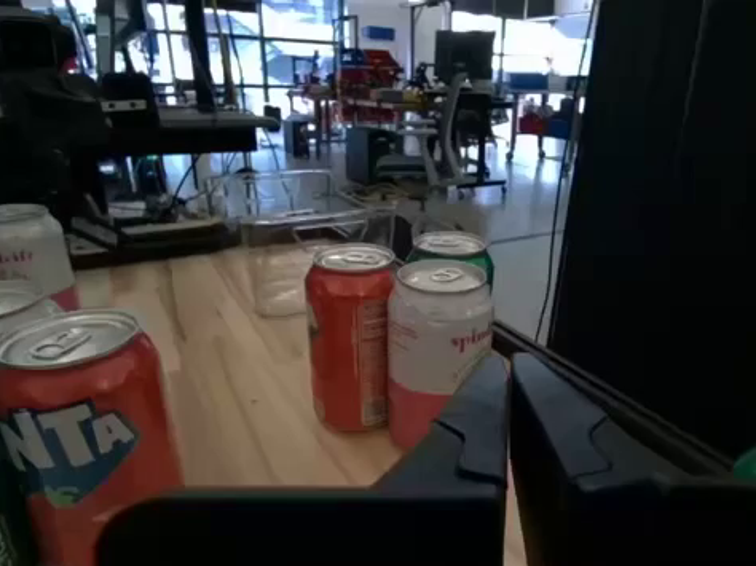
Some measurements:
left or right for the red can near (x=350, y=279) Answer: left
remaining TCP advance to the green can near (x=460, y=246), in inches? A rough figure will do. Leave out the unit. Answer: 10
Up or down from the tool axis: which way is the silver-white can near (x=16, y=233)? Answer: down
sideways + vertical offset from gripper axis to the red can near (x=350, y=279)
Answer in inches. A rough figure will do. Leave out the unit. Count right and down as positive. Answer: [-3, 2]
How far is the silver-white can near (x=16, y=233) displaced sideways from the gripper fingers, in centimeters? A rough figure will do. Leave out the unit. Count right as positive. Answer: -33
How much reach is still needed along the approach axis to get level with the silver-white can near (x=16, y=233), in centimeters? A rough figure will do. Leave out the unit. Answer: 28
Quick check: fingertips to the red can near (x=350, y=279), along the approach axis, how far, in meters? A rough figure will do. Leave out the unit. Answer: 0.20
